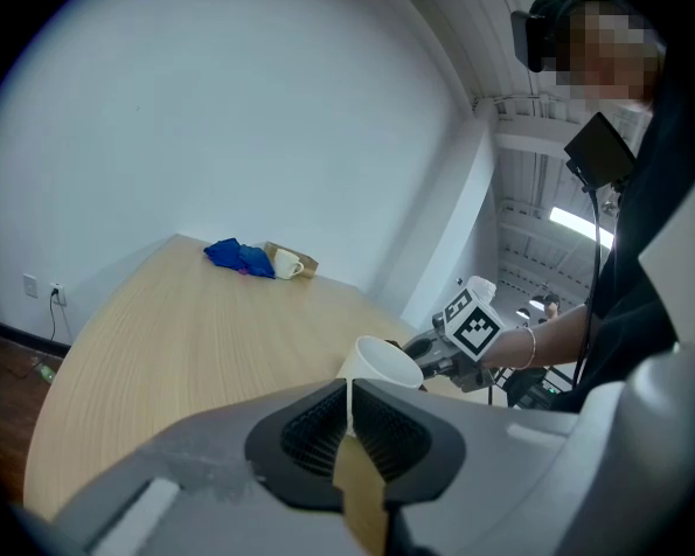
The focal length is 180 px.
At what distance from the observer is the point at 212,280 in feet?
1.114

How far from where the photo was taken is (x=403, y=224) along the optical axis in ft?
3.564

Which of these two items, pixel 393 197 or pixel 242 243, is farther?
pixel 393 197

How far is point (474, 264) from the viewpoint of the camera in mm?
2102

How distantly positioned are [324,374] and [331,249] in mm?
696

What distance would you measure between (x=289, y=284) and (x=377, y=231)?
25.03 inches

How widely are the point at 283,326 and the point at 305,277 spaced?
43.6 centimetres

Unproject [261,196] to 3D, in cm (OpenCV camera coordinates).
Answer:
(-34.1, -32.7, 62.7)

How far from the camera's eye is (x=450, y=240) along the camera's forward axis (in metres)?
1.056

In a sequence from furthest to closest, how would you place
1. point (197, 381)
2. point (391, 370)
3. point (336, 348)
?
point (336, 348), point (391, 370), point (197, 381)

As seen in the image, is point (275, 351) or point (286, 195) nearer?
point (275, 351)

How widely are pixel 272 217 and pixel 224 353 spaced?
621mm

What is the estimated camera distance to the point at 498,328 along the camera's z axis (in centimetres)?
19.0

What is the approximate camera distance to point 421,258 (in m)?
1.059

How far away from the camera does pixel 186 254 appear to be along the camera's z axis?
1.260 feet

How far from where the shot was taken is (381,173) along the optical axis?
87.4cm

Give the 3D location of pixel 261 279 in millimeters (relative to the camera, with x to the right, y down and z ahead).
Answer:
(-258, 4, 493)

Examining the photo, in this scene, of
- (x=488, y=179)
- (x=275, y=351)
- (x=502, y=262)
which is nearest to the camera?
(x=275, y=351)

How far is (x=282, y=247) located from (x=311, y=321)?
0.461 m

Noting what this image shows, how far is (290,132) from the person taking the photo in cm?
58.4

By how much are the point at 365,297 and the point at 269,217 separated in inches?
23.44

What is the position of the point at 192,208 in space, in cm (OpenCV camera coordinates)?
(-56.8, -26.4, 50.0)

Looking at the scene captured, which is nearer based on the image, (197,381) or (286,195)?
(197,381)
